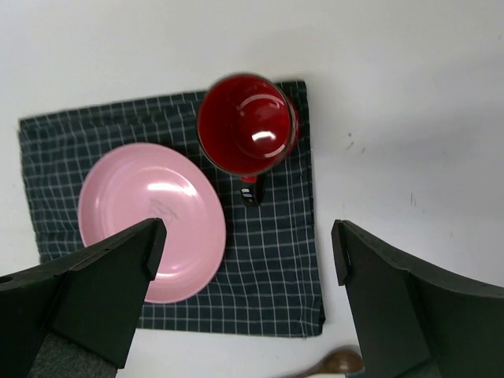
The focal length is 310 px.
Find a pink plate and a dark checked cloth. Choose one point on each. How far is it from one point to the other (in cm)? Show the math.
Pink plate: at (140, 181), depth ≈ 39.2 cm
Dark checked cloth: at (263, 291), depth ≈ 37.9 cm
Offset in the image plane ≈ 20.7 cm
Depth offset = 39.2 − 37.9 = 1.3 cm
Straight-line distance = √(offset in the image plane² + depth offset²) = √(20.7² + 1.3²) = 20.7 cm
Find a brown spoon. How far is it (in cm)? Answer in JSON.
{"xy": [343, 361], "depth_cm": 35.9}
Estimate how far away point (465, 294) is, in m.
0.061
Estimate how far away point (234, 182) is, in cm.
36.4
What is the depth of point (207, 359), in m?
0.422
